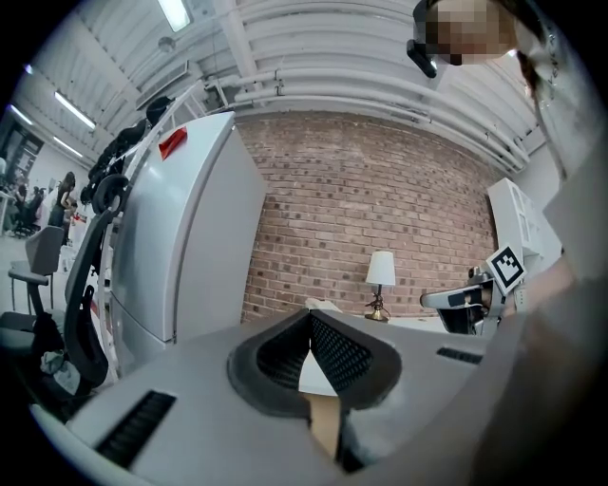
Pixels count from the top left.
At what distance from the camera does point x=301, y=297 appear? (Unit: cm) About 83.4 cm.
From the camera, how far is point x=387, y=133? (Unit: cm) 105.6 cm.
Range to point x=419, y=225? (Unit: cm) Depth: 86.4 cm.
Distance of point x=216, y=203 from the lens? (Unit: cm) 48.2 cm from the camera.
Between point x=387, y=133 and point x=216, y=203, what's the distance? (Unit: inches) Straight line: 59.6 in.
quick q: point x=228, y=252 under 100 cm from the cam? yes
